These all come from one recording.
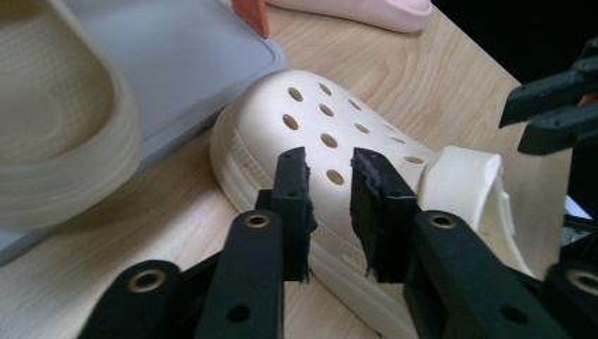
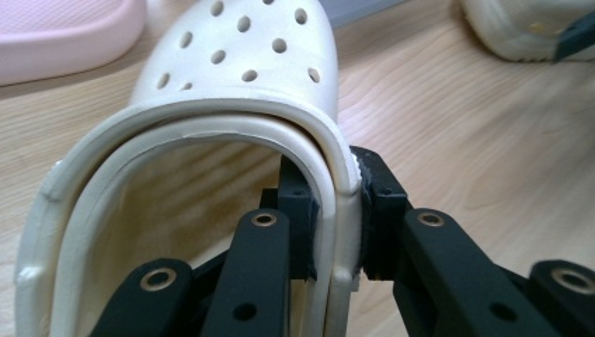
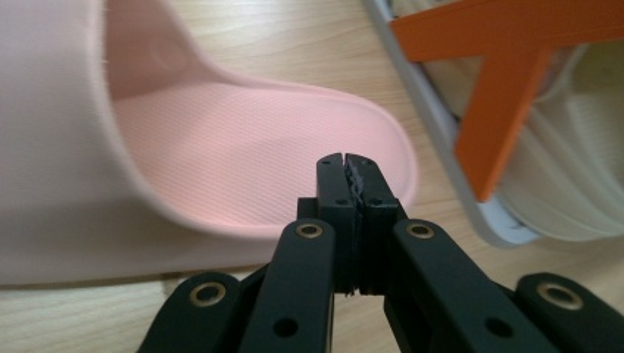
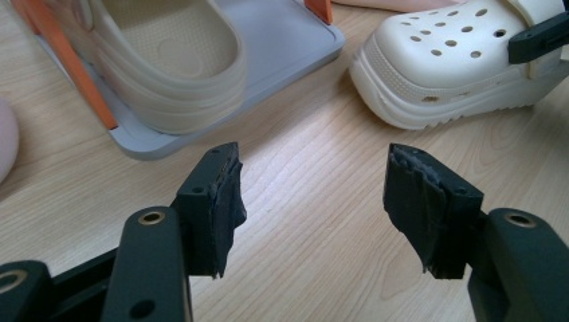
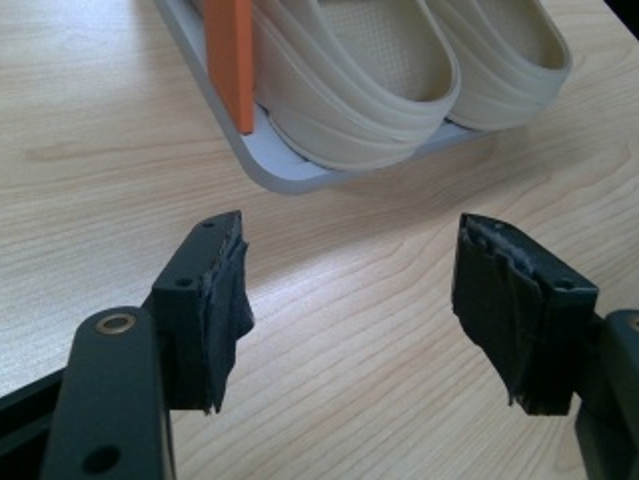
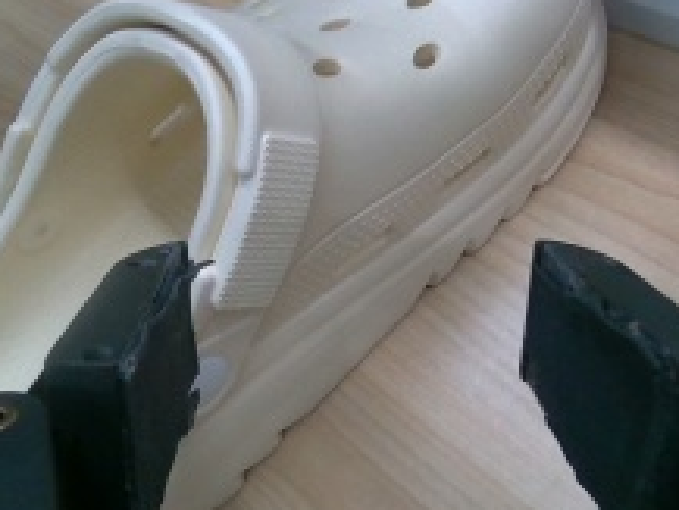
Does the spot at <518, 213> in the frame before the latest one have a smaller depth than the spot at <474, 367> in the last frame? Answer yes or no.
no
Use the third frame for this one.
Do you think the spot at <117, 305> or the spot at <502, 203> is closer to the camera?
the spot at <117, 305>
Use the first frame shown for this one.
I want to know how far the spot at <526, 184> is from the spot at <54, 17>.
41 cm
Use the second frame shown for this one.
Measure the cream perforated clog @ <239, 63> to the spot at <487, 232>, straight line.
20 cm
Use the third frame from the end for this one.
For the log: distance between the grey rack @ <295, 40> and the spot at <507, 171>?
24 cm
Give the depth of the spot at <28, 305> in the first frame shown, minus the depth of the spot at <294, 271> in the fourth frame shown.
-6 cm
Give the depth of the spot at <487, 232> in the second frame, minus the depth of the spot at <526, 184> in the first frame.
-12 cm
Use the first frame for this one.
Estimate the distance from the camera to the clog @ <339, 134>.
17 cm
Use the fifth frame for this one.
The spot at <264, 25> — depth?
20 cm
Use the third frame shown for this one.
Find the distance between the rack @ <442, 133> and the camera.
21 cm
